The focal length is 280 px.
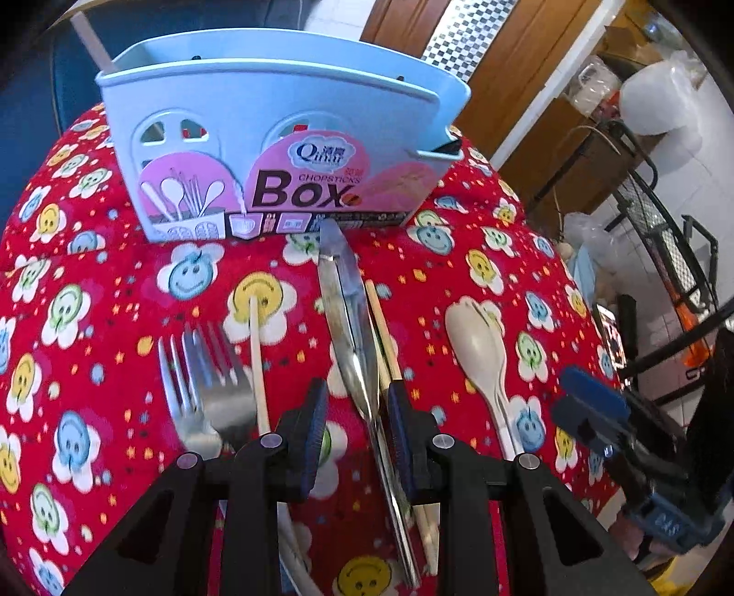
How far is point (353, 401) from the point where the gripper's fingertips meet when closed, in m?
0.007

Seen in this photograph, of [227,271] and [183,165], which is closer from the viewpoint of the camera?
[183,165]

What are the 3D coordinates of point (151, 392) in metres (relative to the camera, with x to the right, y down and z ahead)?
(-0.095, 0.035, 0.099)

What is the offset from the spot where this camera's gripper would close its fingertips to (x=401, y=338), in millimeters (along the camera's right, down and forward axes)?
(22, -22, 20)

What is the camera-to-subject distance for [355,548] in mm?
95

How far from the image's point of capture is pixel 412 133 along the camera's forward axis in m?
0.114

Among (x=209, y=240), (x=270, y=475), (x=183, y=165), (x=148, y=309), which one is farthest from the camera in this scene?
(x=209, y=240)

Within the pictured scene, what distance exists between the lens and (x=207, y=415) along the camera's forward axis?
101 millimetres

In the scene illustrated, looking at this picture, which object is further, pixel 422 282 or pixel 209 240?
pixel 422 282

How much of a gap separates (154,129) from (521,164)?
1398 millimetres

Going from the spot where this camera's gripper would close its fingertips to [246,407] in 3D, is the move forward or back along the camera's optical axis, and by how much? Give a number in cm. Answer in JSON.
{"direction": "back", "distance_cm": 2.3}

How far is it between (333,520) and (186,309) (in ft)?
0.397

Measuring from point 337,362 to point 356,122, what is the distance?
111 millimetres

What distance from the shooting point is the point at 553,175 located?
16.68 inches

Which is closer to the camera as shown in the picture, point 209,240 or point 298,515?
point 298,515

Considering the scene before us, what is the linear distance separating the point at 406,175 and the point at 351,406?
0.127 meters

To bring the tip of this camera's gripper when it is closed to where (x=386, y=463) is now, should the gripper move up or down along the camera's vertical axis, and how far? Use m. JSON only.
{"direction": "down", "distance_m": 0.033}

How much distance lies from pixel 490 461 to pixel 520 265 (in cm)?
20.3

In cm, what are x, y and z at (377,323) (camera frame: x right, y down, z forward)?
(0.9, 0.5, 14.8)

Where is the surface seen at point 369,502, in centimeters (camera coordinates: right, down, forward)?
(0.4, 8.5, 10.7)

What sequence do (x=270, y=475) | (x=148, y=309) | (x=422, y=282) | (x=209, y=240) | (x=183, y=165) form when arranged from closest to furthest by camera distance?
(x=270, y=475)
(x=183, y=165)
(x=148, y=309)
(x=209, y=240)
(x=422, y=282)

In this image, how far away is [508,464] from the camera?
70 mm

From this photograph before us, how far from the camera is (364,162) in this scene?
127 millimetres

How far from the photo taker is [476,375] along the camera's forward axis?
0.495 ft

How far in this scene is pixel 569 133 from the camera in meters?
0.702

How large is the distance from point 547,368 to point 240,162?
0.232 m

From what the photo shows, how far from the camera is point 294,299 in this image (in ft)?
0.470
